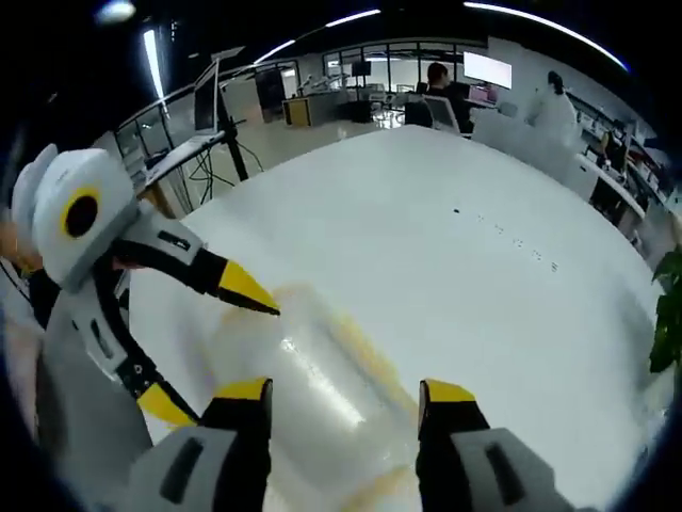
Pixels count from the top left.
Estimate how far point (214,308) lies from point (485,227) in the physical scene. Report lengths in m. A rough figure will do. around 0.45 m
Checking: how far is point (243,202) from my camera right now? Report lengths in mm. around 461 mm
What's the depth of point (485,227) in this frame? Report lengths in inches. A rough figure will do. around 13 in
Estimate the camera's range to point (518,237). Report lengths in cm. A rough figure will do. around 31 cm
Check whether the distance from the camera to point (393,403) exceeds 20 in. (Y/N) N
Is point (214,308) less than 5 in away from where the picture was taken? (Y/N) N
